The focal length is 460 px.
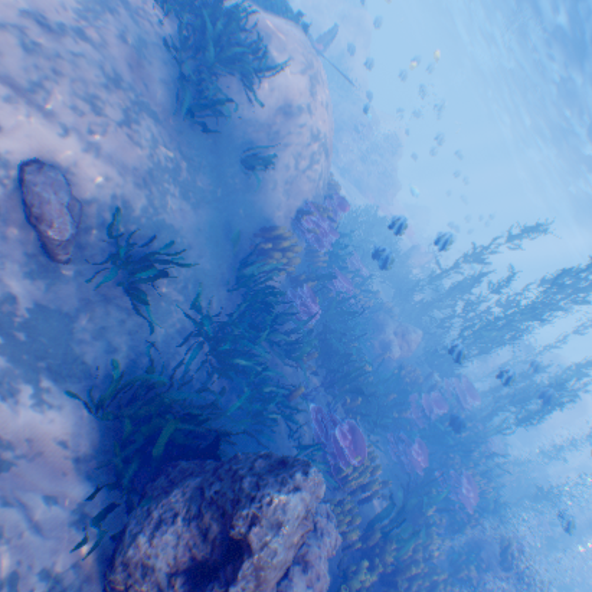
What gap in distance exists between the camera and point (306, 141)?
11.7 meters

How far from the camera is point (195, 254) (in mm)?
8855

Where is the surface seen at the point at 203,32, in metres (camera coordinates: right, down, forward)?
(-1.72, -5.11, 9.44)

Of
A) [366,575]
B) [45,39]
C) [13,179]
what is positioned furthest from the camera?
[366,575]

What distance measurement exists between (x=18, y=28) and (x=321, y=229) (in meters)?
7.33

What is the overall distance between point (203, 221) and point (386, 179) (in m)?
23.1

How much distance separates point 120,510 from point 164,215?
478 cm

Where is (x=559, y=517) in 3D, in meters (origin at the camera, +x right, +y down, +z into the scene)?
(7.10, 5.98, 11.44)

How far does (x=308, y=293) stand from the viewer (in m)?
11.3

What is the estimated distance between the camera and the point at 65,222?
6.30 meters

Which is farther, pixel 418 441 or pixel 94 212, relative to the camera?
pixel 418 441

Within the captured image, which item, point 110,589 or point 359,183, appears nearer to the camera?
point 110,589

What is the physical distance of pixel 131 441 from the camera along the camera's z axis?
6117mm

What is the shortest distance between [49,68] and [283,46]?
6.18m

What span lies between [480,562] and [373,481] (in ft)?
16.6

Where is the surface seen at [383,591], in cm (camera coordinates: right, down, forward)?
(170, 566, 849)

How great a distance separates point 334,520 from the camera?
269 inches

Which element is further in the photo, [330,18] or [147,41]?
[330,18]

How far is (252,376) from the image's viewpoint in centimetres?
877

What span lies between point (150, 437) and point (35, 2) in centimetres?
609

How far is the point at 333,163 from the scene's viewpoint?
27.0 m

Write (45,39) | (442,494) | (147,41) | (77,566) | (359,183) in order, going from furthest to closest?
1. (359,183)
2. (442,494)
3. (147,41)
4. (45,39)
5. (77,566)

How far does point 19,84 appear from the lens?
6.42m
